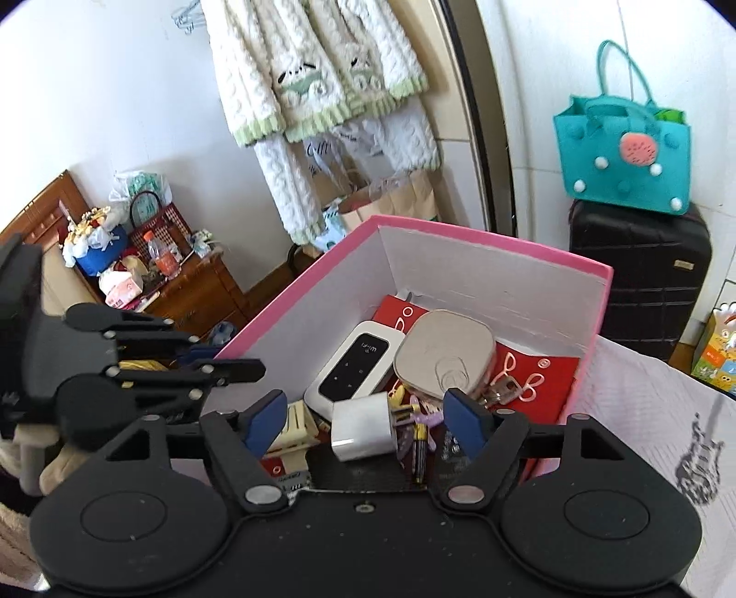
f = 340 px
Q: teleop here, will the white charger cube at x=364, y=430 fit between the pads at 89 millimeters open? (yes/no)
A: yes
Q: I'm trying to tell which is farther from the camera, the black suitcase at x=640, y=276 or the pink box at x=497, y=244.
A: the black suitcase
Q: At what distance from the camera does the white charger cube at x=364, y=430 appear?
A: 21.3 centimeters
